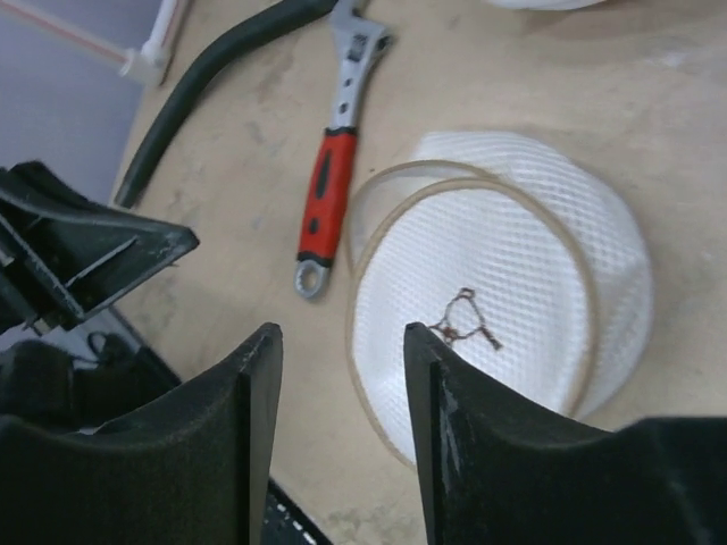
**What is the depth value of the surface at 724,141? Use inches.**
9.2

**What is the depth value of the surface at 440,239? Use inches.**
11.3

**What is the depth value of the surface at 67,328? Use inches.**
11.4

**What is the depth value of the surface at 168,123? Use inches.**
21.9

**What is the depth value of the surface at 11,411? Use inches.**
15.9

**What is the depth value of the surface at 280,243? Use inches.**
16.8

